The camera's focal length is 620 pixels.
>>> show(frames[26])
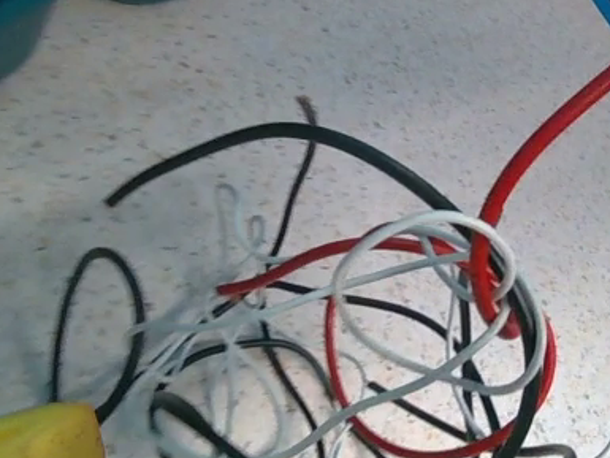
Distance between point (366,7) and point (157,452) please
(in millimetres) approx. 299 millimetres
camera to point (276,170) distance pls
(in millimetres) approx. 303 millimetres
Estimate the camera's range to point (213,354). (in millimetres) approx. 246 millimetres
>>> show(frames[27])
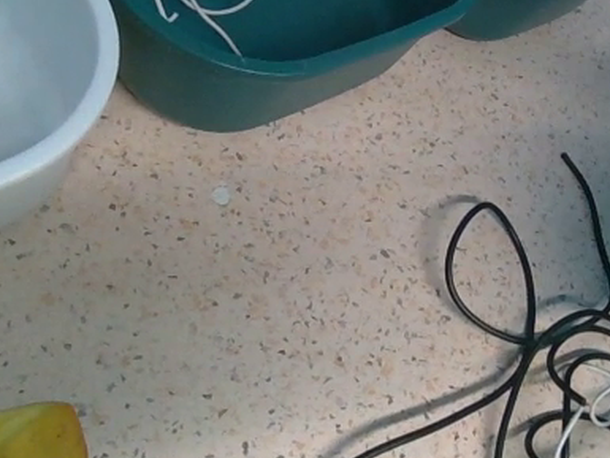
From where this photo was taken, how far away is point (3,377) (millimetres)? approx. 201 millimetres
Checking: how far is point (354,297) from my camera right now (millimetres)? approx. 251 millimetres
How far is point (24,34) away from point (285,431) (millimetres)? approx. 168 millimetres
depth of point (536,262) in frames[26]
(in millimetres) approx. 367 millimetres
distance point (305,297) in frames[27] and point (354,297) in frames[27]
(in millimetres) approx. 21 millimetres
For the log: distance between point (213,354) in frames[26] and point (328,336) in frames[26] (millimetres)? approx. 51 millimetres
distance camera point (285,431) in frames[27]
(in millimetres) approx. 223 millimetres
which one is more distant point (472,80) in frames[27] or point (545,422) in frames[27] point (472,80) in frames[27]
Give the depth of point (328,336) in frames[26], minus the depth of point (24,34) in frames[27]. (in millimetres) 40 millimetres
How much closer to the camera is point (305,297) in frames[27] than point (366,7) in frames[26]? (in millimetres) 155 millimetres
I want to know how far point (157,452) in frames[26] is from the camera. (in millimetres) approx. 221 millimetres
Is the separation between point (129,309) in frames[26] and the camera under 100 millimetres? no
